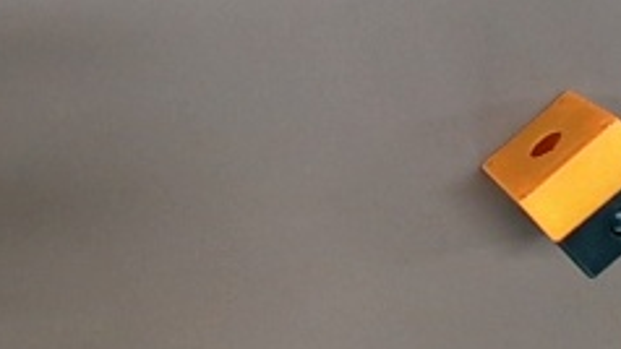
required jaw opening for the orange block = 69mm.
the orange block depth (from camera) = 553mm.
